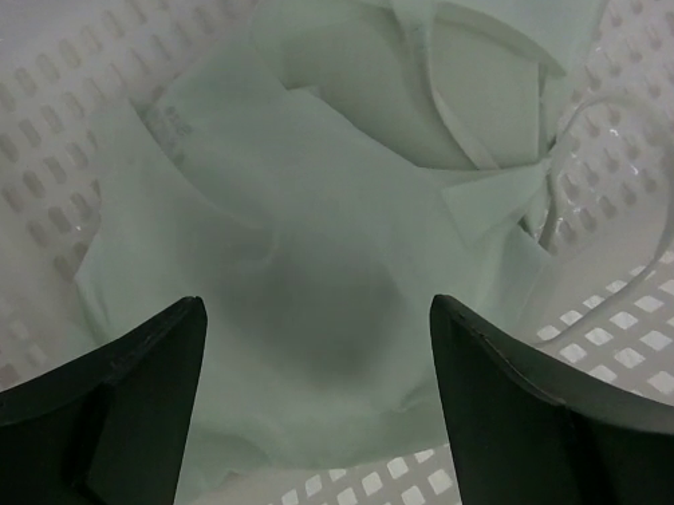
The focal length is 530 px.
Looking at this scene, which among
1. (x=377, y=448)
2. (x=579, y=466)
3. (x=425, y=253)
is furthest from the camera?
(x=377, y=448)

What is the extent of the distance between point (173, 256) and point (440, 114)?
0.094 metres

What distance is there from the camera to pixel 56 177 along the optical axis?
187 mm

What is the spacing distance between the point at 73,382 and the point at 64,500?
0.80 inches

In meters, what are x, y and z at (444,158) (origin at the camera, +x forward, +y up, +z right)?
(0.163, 0.029, 0.033)

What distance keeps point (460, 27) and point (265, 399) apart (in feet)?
0.435

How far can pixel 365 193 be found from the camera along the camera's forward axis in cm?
15.7

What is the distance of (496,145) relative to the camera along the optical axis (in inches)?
6.40

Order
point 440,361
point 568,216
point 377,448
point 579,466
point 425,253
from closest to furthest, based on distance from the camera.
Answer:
point 579,466 < point 440,361 < point 425,253 < point 377,448 < point 568,216

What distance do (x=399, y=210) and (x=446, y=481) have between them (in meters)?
0.094

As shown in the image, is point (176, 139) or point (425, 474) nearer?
point (176, 139)

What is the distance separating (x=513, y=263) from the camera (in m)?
0.172

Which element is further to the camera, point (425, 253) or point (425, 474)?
point (425, 474)

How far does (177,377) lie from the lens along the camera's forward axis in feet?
0.400

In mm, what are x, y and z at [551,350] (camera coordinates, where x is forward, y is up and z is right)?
(209, -38, 84)

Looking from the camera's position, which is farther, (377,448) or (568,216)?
(568,216)

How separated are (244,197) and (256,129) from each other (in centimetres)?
2.1

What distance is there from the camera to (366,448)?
18.6cm

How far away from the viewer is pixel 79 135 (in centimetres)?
18.6

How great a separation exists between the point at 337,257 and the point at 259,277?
0.026 metres

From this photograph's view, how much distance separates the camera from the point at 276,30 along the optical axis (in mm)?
156

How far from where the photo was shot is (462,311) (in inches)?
5.12

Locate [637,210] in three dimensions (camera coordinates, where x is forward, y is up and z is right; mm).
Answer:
(212, 17, 119)
